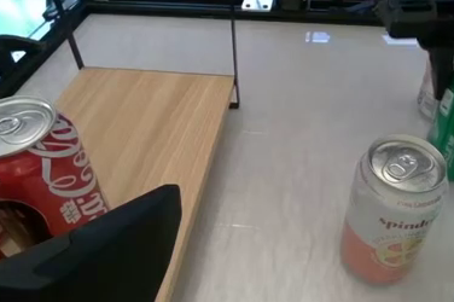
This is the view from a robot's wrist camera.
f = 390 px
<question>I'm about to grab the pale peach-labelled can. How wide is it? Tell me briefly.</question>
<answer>I'd say 5.9 centimeters.</answer>
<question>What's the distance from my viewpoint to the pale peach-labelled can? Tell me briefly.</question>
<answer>Somewhere near 26.1 centimeters.</answer>
